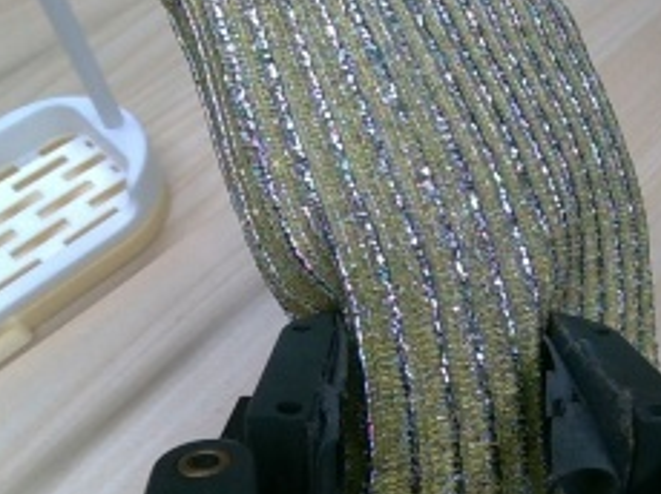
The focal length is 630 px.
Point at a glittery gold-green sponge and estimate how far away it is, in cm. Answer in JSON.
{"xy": [429, 179], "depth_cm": 9.9}
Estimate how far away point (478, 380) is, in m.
0.09
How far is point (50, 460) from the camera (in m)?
0.20
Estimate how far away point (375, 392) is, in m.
0.09
